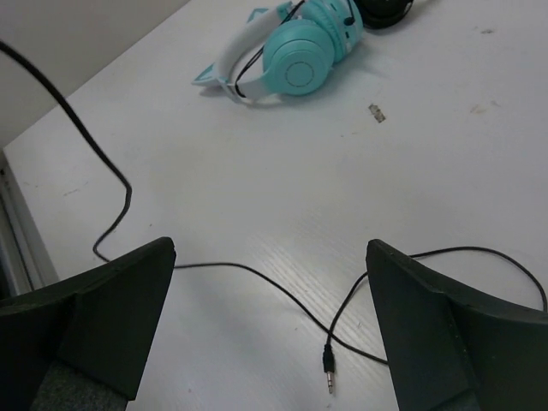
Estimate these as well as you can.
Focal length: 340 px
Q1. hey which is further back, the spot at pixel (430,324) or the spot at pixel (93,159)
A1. The spot at pixel (93,159)

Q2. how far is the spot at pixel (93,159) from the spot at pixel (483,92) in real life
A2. 51.5 cm

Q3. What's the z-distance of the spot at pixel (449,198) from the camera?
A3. 29.3 cm

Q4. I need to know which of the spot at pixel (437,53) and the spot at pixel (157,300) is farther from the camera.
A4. The spot at pixel (437,53)

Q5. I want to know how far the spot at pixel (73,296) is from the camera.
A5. 8.1 cm

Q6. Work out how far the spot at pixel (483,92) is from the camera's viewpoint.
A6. 34.3 cm

